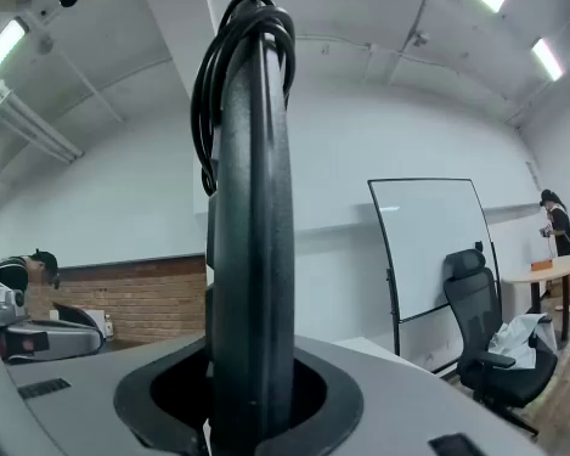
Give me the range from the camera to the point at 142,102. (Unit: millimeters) Close to 1385 millimeters.
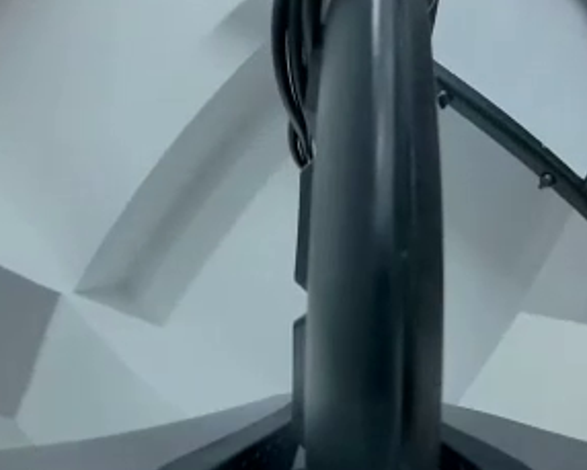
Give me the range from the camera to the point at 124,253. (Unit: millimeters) Close to 657 millimeters.
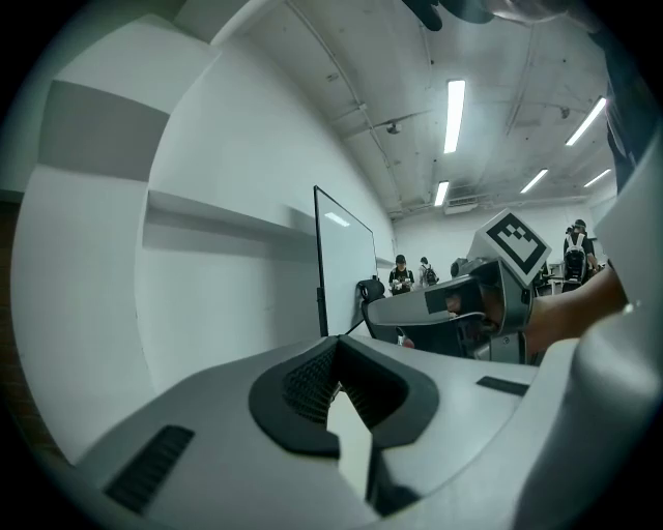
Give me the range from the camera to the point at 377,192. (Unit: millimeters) Close to 3145 millimeters.
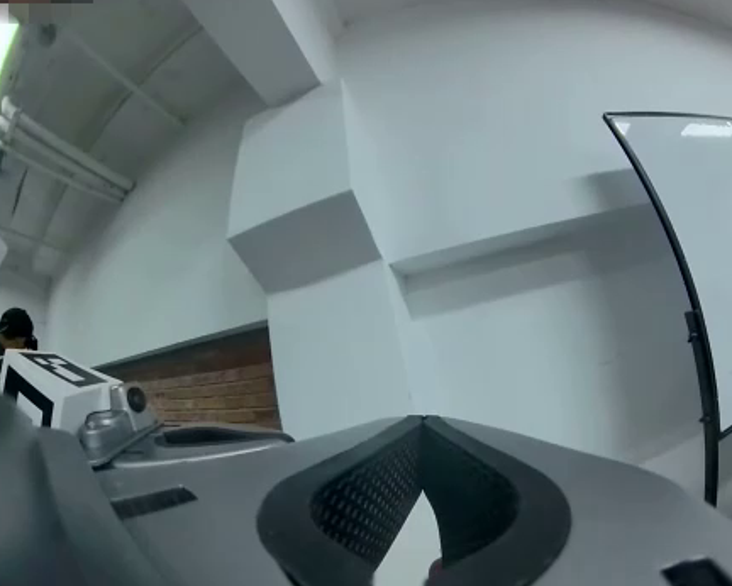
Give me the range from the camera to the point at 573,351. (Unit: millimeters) Close to 581 millimeters.
